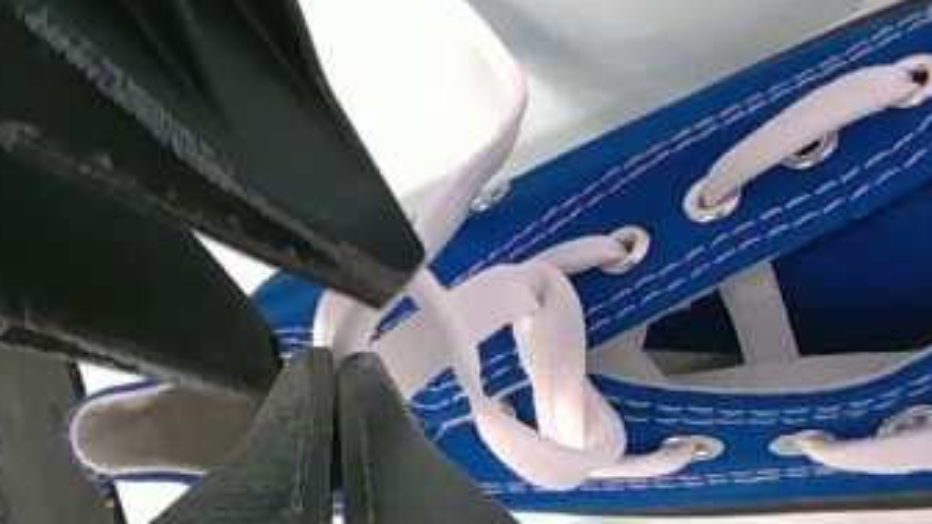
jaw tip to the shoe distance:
8.6 cm
